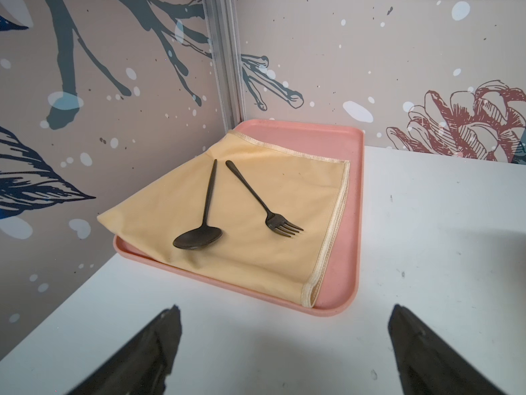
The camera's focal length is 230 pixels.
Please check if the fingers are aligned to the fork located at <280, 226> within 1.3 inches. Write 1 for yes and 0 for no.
0

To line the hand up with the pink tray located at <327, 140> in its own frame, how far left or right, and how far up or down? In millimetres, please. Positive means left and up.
(-86, -35)

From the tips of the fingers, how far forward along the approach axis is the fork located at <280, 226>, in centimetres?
15.6

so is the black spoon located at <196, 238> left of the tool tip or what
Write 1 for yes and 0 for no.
1

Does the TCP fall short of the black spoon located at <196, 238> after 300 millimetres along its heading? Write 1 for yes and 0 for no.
0

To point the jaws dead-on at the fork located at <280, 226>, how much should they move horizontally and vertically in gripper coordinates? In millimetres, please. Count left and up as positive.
(5, -68)

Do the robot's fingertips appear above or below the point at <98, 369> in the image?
above

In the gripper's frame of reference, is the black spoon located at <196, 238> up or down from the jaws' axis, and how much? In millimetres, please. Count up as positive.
-65

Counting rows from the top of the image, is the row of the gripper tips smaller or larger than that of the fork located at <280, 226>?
larger

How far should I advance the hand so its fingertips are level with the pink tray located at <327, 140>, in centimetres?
38.1

